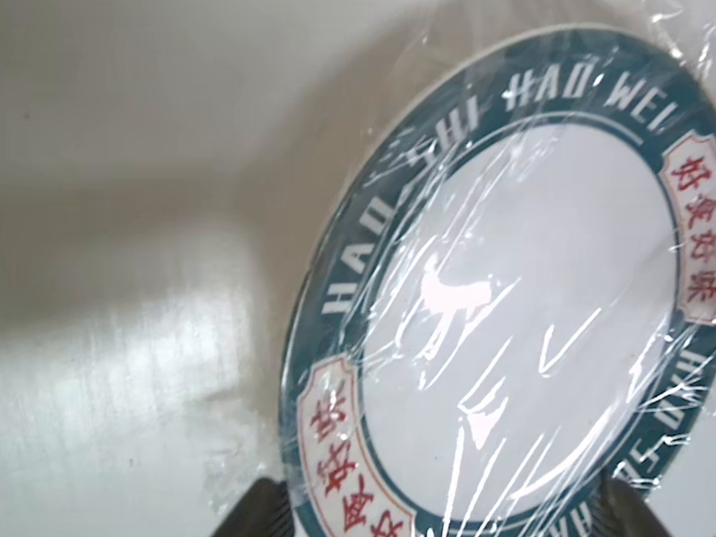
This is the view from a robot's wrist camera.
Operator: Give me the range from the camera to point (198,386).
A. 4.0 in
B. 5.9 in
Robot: B
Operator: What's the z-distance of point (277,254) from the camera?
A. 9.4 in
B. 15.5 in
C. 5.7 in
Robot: C
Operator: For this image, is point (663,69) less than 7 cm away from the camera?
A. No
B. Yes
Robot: A
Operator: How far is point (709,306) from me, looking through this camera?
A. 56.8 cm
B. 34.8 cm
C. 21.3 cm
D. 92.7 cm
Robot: C
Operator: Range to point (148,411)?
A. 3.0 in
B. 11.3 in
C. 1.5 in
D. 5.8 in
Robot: D
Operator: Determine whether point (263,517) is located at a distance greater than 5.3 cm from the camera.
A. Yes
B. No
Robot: A
